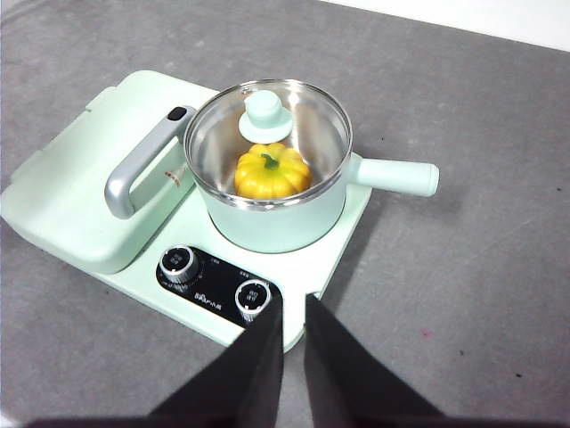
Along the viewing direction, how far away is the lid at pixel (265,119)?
342 millimeters

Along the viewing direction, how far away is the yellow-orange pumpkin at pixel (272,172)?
400 millimeters

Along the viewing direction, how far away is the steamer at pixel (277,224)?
361 millimeters

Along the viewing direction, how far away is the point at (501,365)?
388 millimeters

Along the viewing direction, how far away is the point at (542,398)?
370 millimeters

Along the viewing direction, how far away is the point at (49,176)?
432 millimeters

